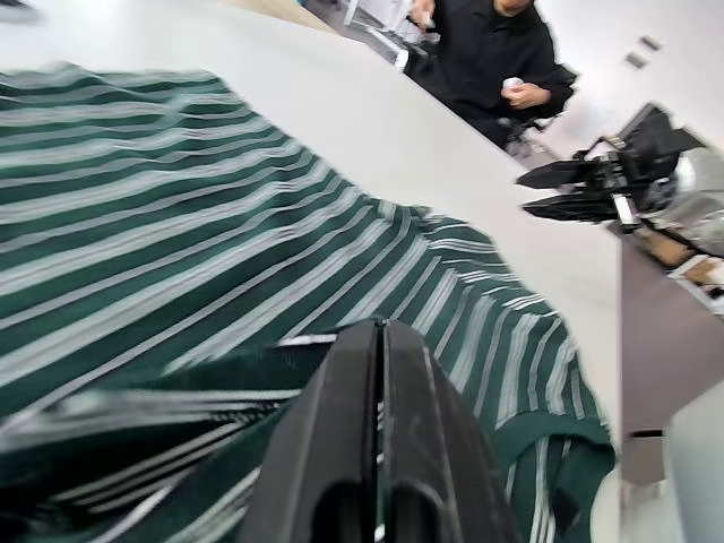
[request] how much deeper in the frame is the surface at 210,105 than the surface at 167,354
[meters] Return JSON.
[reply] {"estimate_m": 0.158}
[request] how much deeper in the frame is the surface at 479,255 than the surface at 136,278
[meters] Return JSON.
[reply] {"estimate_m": 0.181}
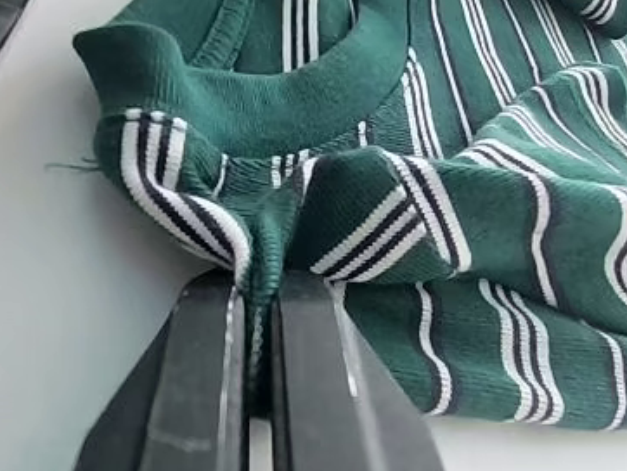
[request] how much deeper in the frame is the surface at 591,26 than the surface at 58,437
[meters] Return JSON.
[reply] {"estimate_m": 0.147}
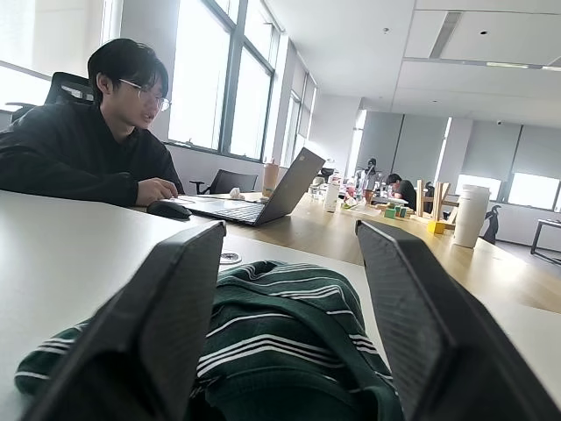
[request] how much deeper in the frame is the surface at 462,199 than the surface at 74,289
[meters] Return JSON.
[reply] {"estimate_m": 0.800}
